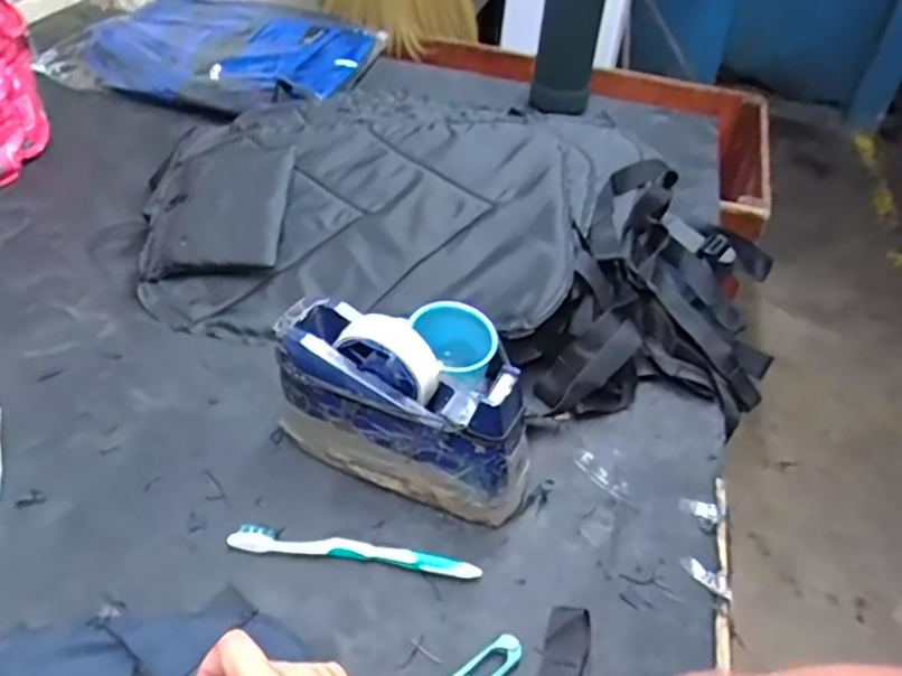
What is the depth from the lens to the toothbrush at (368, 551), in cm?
50.2
